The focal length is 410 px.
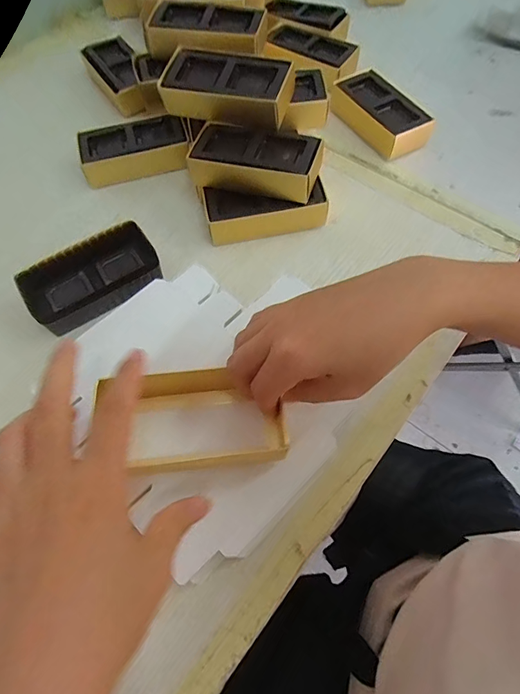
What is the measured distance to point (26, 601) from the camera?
0.484 feet

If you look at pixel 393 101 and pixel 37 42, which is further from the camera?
pixel 37 42

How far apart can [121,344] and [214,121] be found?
9.30 inches

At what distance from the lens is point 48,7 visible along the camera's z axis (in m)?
0.595

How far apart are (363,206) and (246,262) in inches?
5.46

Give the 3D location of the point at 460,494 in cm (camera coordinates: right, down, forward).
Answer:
(22.8, 16.8, 46.8)

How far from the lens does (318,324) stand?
0.214 metres

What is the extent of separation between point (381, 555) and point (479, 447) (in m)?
0.716

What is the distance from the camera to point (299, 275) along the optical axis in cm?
39.5

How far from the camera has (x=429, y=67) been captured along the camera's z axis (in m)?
0.537

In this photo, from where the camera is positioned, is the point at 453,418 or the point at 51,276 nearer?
the point at 51,276

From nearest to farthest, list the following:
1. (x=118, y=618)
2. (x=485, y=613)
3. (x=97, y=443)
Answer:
(x=118, y=618)
(x=97, y=443)
(x=485, y=613)

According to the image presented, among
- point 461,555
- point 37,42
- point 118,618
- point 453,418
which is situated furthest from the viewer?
point 453,418

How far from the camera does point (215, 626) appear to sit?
0.266 metres

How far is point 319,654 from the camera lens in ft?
1.450

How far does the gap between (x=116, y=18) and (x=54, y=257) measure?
475 millimetres

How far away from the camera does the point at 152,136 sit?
44.2cm

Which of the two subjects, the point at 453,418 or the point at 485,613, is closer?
the point at 485,613

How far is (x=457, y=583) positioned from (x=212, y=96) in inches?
17.62

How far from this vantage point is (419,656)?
28.6cm

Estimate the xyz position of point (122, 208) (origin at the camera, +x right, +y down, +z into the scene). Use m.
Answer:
(-0.147, -0.149, 0.441)

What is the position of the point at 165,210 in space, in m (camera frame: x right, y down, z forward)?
(-0.101, -0.144, 0.437)

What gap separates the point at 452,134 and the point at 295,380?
15.56 inches
